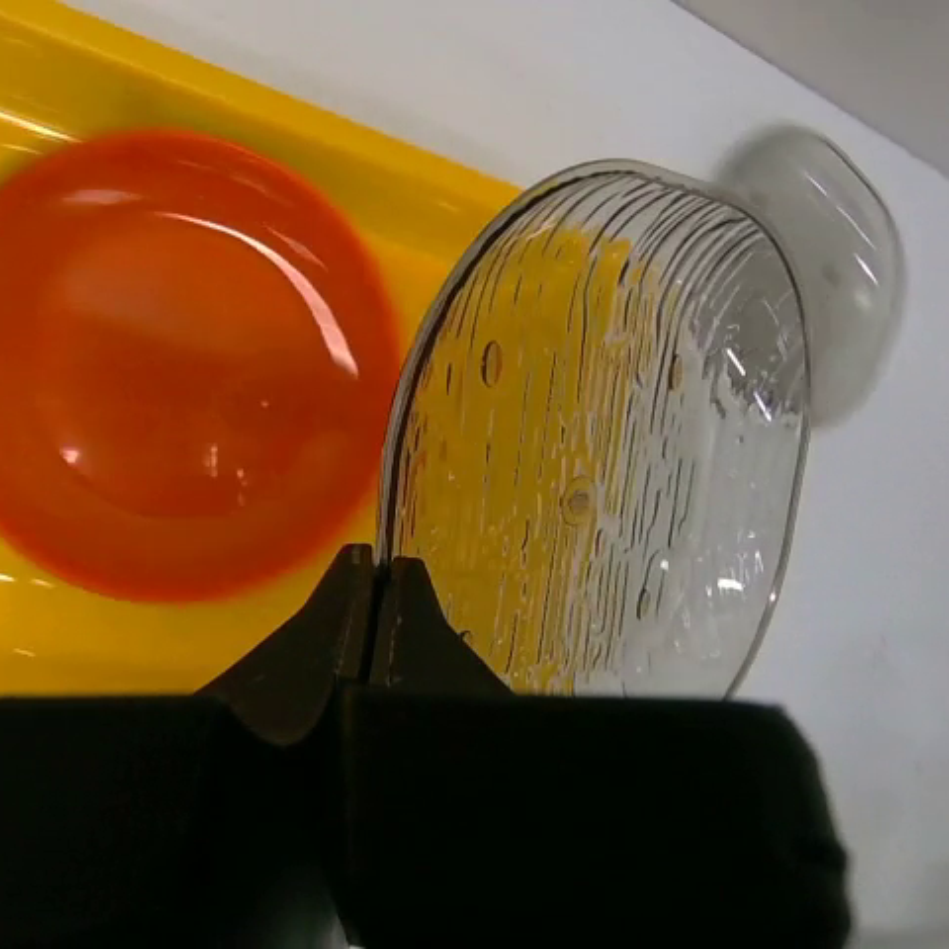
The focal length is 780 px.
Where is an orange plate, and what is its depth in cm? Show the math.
Pixel: (163, 337)
Edge pixels: (160, 131), (160, 598)
Apparent span = 598 - 131 = 467 px
True span ≈ 14.7 cm
Depth = focal length · true span / apparent span = 780 · 14.7 / 467 = 24.6 cm
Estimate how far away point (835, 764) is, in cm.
45.7
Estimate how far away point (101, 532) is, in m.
0.259
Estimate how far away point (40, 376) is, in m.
0.254
